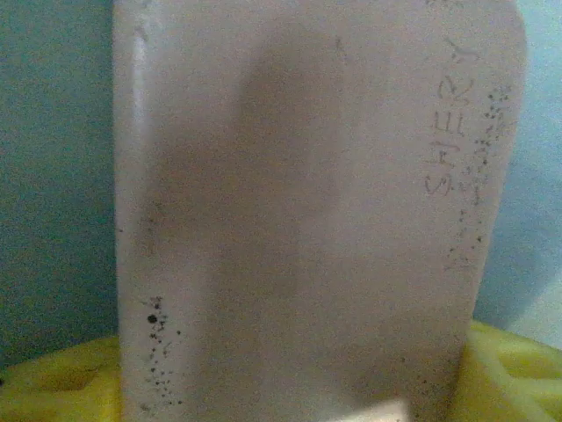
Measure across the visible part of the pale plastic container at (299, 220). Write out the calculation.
Real span ≈ 6.9 cm
Edge pixels: (116, 211), (496, 211)
Apparent span = 496 - 116 = 380 px
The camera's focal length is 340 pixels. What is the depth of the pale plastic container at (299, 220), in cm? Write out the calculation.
Depth = focal length * real span / apparent span = 340 * 6.9 / 380 = 6.2 cm
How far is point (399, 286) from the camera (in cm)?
6.4
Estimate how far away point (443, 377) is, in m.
0.062
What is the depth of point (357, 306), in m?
0.063
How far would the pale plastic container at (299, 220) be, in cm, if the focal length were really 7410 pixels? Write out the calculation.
Depth = focal length * real span / apparent span = 7410 * 6.9 / 380 = 134.6 cm
